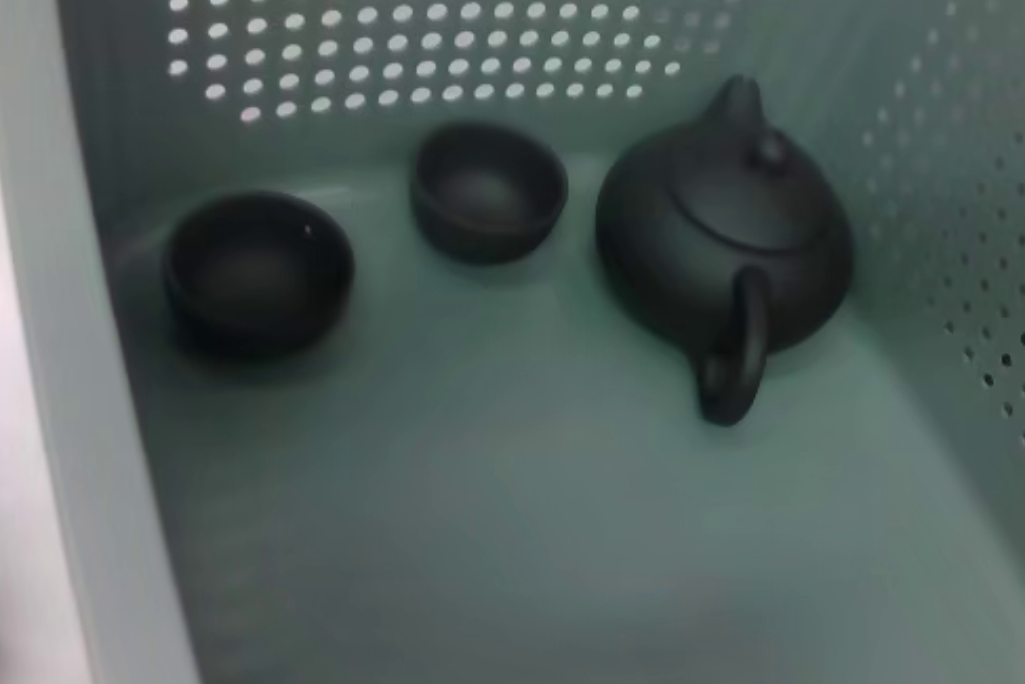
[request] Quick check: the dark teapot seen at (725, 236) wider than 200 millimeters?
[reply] no
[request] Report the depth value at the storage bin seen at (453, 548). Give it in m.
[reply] The camera is 0.348 meters from the storage bin seen at (453, 548).
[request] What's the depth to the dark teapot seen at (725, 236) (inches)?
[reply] Somewhere near 15.4 inches.
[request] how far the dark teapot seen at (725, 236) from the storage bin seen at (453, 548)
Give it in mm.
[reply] The distance is about 124 millimeters.
